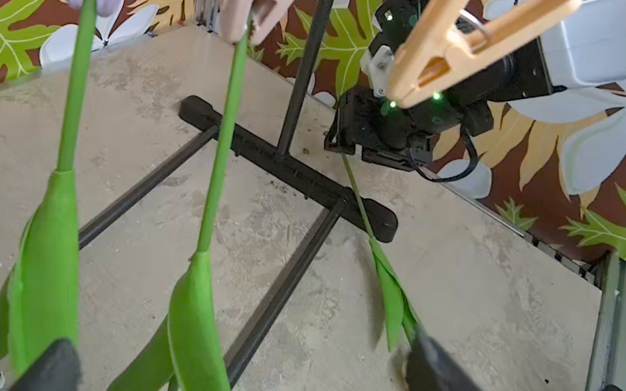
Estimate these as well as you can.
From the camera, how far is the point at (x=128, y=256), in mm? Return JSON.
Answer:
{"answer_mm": 467}
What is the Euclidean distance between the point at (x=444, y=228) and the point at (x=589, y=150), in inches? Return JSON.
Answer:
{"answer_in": 8.0}
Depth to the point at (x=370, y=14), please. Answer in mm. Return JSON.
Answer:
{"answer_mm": 705}
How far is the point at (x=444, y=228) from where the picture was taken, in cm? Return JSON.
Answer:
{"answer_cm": 63.4}
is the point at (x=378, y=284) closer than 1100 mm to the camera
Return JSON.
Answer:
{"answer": true}
